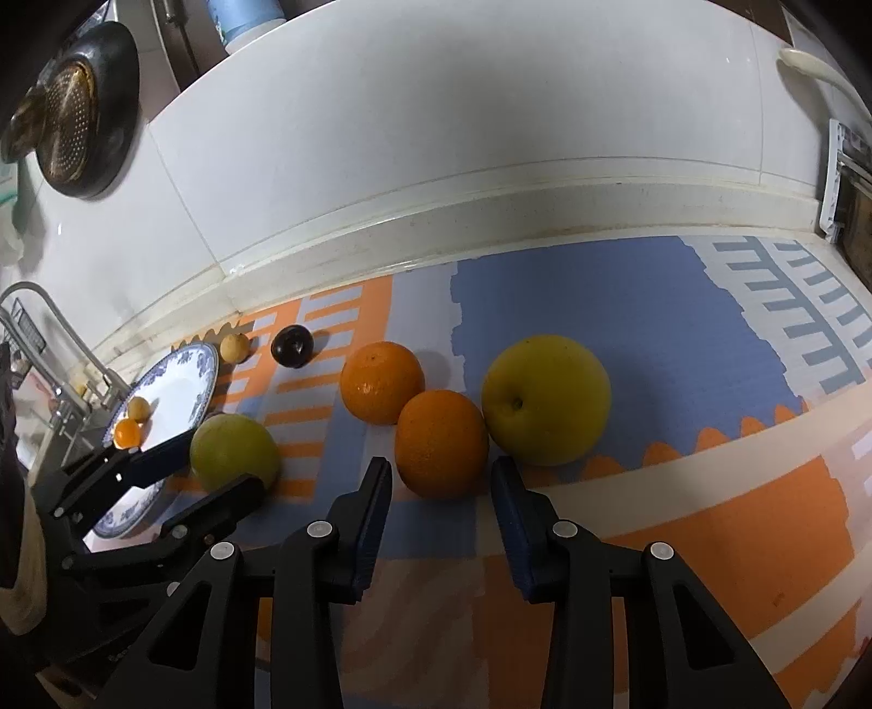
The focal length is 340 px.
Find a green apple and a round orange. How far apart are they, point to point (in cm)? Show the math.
Green apple: at (546, 392), depth: about 10.3 cm
Round orange: at (440, 444), depth: about 10.9 cm
Gap in the image plane: about 3.8 cm
Depth gap = 10.9 - 10.3 = 0.6 cm
Distance = sqrt(gap in the image plane^2 + depth gap^2) = sqrt(3.8^2 + 0.6^2) = 3.8 cm
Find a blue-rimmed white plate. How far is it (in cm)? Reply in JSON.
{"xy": [177, 387], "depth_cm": 24.9}
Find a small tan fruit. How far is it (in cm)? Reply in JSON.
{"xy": [234, 346], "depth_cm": 23.2}
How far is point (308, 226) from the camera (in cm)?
26.1
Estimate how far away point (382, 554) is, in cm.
12.0
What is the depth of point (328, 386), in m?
0.194
